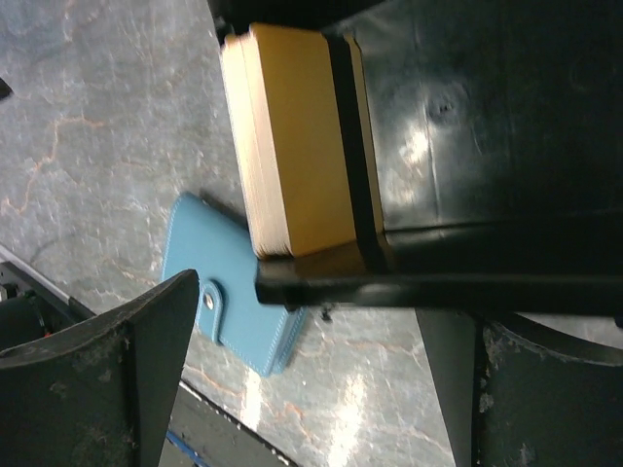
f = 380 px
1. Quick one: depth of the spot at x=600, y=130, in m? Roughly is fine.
0.13 m
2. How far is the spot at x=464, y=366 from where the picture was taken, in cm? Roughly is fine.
10 cm
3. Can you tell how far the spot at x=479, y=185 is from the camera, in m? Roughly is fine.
0.16 m
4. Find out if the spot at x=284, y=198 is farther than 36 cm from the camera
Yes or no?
no
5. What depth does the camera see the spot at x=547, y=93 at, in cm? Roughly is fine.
14 cm
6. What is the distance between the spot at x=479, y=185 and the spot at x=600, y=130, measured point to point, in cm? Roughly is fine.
4 cm
